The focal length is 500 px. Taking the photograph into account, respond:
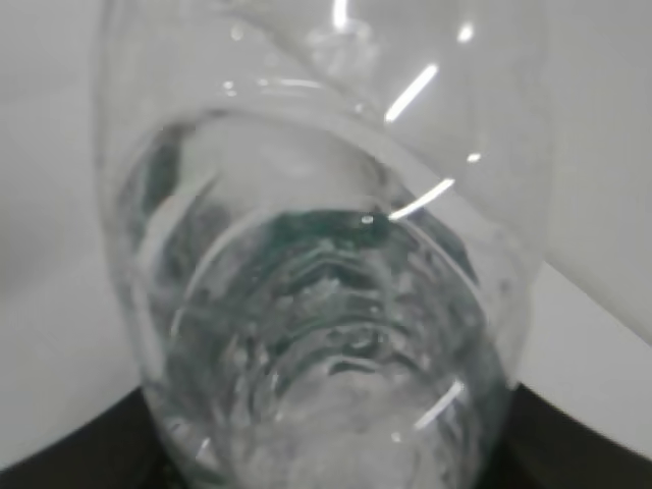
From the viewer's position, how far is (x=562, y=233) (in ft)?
1.543

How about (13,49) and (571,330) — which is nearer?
(13,49)

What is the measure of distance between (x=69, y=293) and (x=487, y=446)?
206mm

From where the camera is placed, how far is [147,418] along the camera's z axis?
2.97 inches

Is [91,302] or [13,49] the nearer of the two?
[91,302]

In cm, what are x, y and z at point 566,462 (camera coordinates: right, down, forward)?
(3.0, 2.9, 6.3)

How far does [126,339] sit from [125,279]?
0.101 ft

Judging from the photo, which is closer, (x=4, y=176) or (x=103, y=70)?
(x=4, y=176)

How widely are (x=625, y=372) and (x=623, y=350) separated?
0.028 meters

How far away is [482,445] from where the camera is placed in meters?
0.078

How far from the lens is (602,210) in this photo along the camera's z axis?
44.2cm

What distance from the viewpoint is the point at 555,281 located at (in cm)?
47.2

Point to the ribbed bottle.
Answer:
(316, 307)

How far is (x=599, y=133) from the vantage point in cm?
41.1

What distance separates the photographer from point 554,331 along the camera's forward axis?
414 mm

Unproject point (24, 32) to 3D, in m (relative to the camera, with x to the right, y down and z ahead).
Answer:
(-0.194, -0.124, 0.322)

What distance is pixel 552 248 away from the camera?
48.2 centimetres
